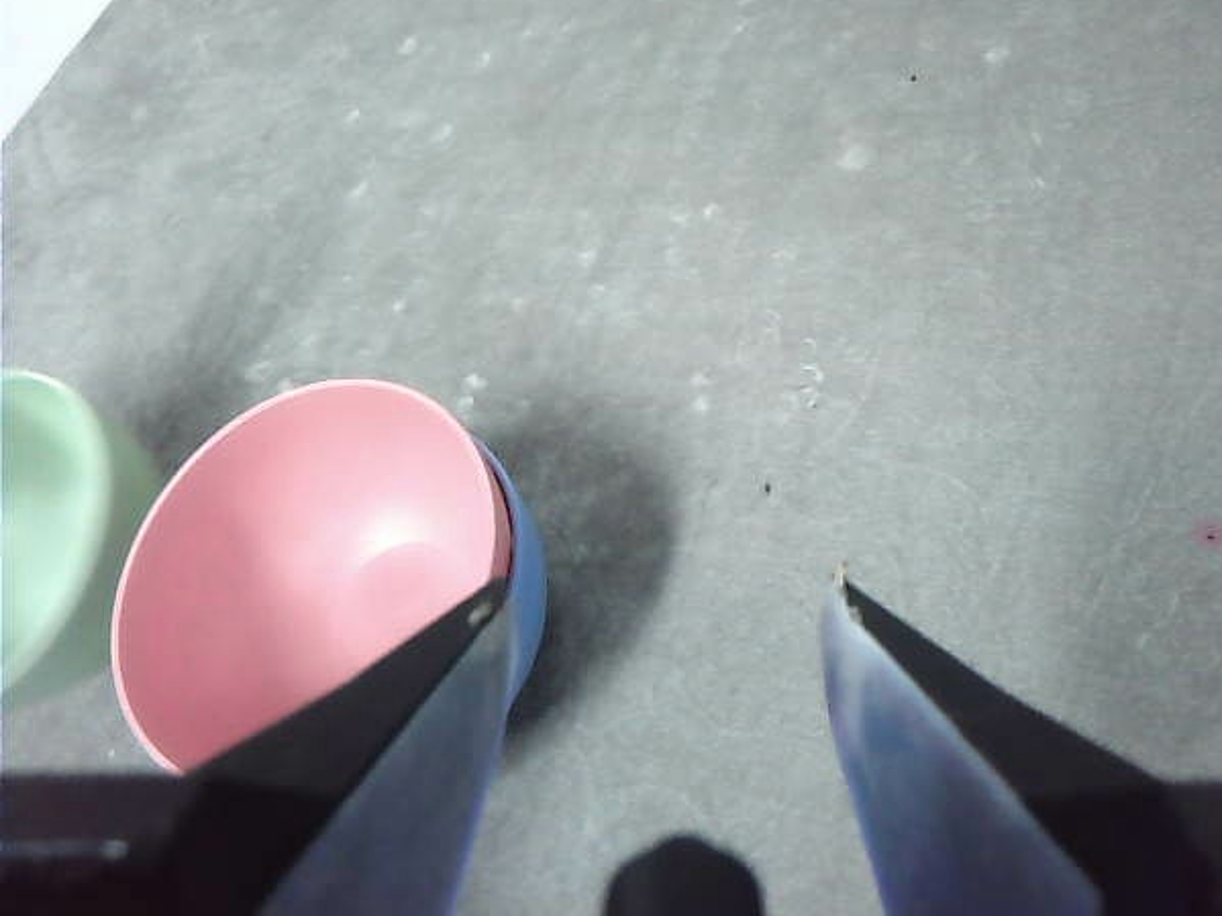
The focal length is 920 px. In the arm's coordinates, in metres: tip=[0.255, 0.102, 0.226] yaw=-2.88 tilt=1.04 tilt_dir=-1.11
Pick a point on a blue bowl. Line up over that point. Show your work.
Blue bowl: at (533, 590)
Spot straight below the gripper: (865, 882)
Offset right in the picture ≈ -0.108 m
Offset up in the picture ≈ 0.097 m
Picture right, in the arm's axes = (cos(yaw), sin(yaw)) = (cos(-2.88), sin(-2.88)) = (-0.966, -0.259)
Picture up, in the arm's axes = (-sin(yaw), cos(yaw)) = (0.259, -0.966)
Move = offset right × picture right + offset up × picture up = -0.108 × (-0.966, -0.259) + 0.097 × (0.259, -0.966) = (0.129, -0.066) m
Goal = tip + move = (0.255, 0.102) + (0.129, -0.066) = (0.384, 0.036) m
Distance to move = √(0.129² + (-0.066)²) = 0.145 m
Lined up before the move (within 0.02 m)? 0.145 ≥ 0.02, so no
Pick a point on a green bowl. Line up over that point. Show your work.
Green bowl: at (62, 621)
Spot straight below the gripper: (865, 882)
Offset right in the picture ≈ -0.279 m
Offset up in the picture ≈ 0.085 m
Picture right, in the arm's axes = (cos(yaw), sin(yaw)) = (cos(-2.88), sin(-2.88)) = (-0.966, -0.259)
Picture up, in the arm's axes = (-sin(yaw), cos(yaw)) = (0.259, -0.966)
Move = offset right × picture right + offset up × picture up = -0.279 × (-0.966, -0.259) + 0.085 × (0.259, -0.966) = (0.292, -0.010) m
Goal = tip + move = (0.255, 0.102) + (0.292, -0.010) = (0.547, 0.092) m
Distance to move = √(0.292² + (-0.010)²) = 0.292 m
Lined up before the move (within 0.02 m)? 0.292 ≥ 0.02, so no
